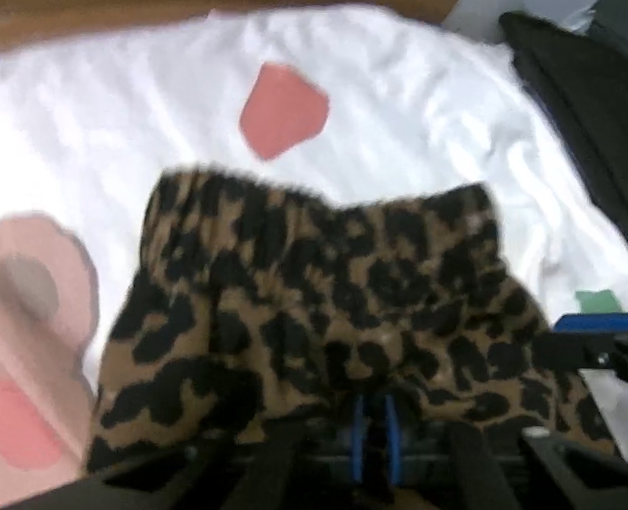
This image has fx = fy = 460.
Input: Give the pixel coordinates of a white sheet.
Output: (407, 94)
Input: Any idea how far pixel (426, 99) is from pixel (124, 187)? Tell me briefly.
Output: Pixel (124, 187) lies at a distance from pixel (426, 99) of about 20.7 centimetres.
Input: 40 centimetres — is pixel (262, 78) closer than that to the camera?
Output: Yes
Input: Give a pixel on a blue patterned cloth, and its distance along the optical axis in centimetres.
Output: I can't find the blue patterned cloth in this picture.
